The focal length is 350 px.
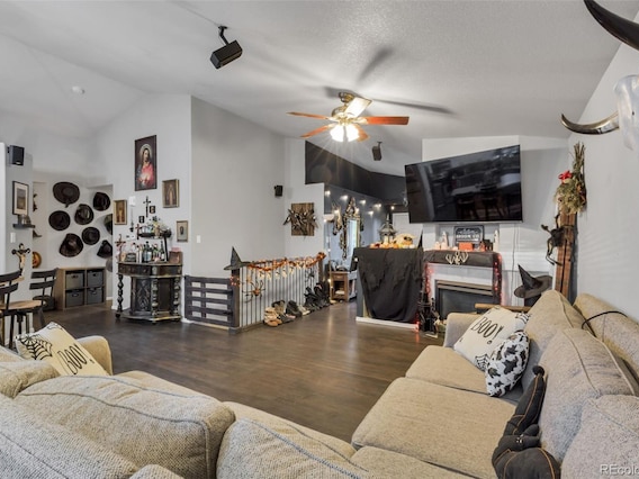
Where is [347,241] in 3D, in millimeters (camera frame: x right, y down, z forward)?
(648, 41, 8186)

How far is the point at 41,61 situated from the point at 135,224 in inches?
105

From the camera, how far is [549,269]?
4295mm

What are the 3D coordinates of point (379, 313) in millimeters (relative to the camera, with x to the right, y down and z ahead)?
(901, 1107, 5206)

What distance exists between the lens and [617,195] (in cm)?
215

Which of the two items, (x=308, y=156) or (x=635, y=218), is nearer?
(x=635, y=218)

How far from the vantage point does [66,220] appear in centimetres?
667

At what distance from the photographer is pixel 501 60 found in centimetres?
243

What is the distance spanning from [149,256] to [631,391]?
5.70m

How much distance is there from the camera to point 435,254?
4.67 metres

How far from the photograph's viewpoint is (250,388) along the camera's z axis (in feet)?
9.59

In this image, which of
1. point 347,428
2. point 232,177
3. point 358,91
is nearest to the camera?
point 347,428

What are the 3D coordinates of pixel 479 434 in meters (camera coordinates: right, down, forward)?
(0.67, 0.82, 1.46)

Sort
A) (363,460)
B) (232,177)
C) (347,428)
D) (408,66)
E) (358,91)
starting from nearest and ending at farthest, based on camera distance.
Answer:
(363,460), (347,428), (408,66), (358,91), (232,177)

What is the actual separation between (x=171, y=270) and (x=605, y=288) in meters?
5.18

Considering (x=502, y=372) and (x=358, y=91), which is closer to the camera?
(x=502, y=372)

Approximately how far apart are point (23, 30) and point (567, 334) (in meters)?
6.06

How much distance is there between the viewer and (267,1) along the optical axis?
241 centimetres

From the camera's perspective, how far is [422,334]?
4.62m

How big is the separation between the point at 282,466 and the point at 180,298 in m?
5.26

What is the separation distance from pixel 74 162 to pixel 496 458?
7956 mm

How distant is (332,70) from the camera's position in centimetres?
324

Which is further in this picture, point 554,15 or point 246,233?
point 246,233
